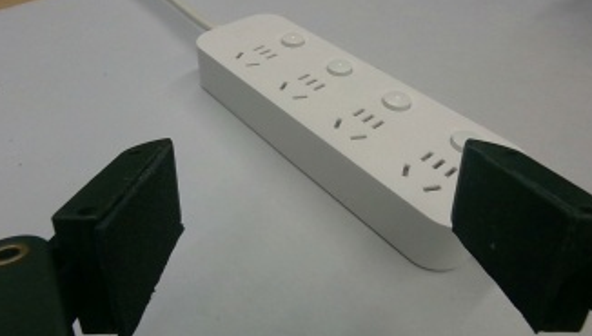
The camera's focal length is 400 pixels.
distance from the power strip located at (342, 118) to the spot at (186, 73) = 13.9 centimeters.
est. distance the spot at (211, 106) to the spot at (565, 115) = 22.8 centimeters.
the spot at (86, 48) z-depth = 30.9 centimeters.
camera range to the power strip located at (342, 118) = 20.0 centimeters.
